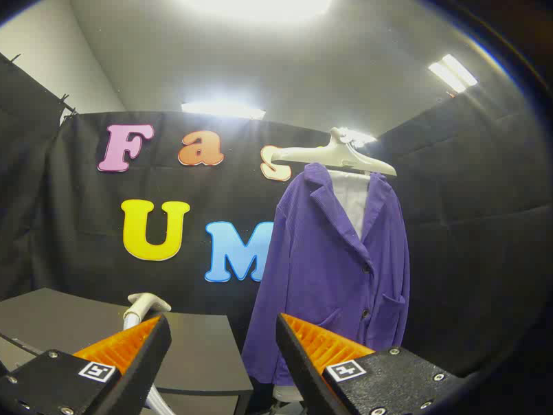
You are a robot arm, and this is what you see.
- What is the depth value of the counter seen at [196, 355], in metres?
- It's 0.281 metres away.
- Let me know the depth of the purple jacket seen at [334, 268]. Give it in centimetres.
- I'd say 47.7 centimetres.
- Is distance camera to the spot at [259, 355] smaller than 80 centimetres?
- yes
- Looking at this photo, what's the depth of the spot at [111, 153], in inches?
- About 34.2 inches from the camera.
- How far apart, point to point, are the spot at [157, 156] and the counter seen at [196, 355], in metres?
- That's roughly 1.009 metres.
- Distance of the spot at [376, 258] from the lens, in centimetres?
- The camera is 51.4 centimetres from the spot at [376, 258].
